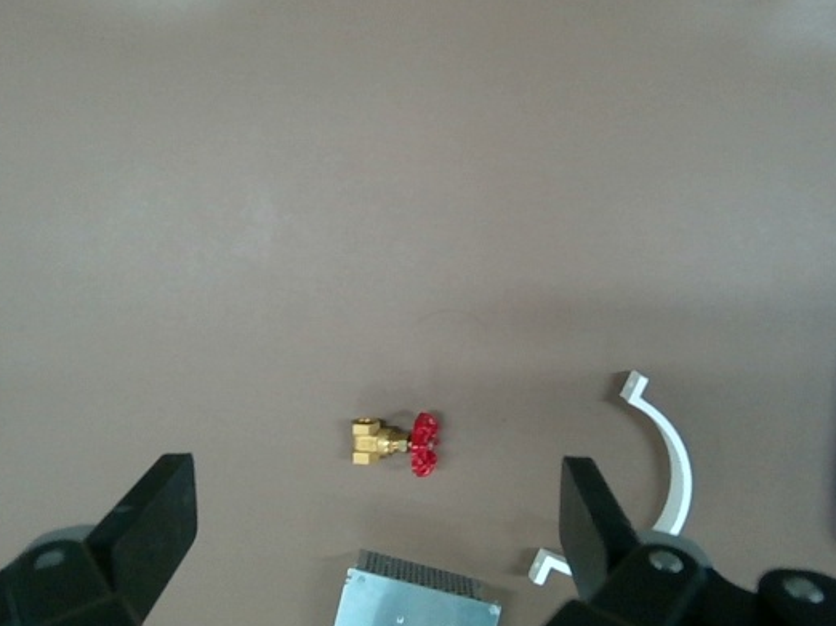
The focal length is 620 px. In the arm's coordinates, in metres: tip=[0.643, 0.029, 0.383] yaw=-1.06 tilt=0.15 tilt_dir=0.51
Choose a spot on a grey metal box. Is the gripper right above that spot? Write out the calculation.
Grey metal box: pixel (415, 597)
Going straight down, the gripper lands at: (407, 353)
Error right in the image ≈ 0.005 m
Error up in the image ≈ -0.197 m
Image right, in the arm's axes = (cos(yaw), sin(yaw)) = (cos(-1.06), sin(-1.06)) = (0.489, -0.872)
Image up, in the arm's axes = (-sin(yaw), cos(yaw)) = (0.872, 0.489)
Move = error right × image right + error up × image up = 0.005 × (0.489, -0.872) + (-0.197) × (0.872, 0.489) = (-0.169, -0.101) m
Target = tip + move = (0.643, 0.029) + (-0.169, -0.101) = (0.474, -0.072) m
Distance to move = √((-0.169)² + (-0.101)²) = 0.197 m
Lined up (within 0.02 m)? 0.197 ≥ 0.02, so no
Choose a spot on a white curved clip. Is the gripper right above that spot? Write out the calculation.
White curved clip: pixel (681, 474)
Going straight down, the gripper lands at: (407, 353)
Error right in the image ≈ 0.232 m
Error up in the image ≈ -0.104 m
Image right, in the arm's axes = (cos(yaw), sin(yaw)) = (cos(-1.06), sin(-1.06)) = (0.489, -0.872)
Image up, in the arm's axes = (-sin(yaw), cos(yaw)) = (0.872, 0.489)
Move = error right × image right + error up × image up = 0.232 × (0.489, -0.872) + (-0.104) × (0.872, 0.489) = (0.023, -0.253) m
Target = tip + move = (0.643, 0.029) + (0.023, -0.253) = (0.666, -0.224) m
Distance to move = √(0.023² + (-0.253)²) = 0.254 m
Lined up (within 0.02 m)? 0.254 ≥ 0.02, so no
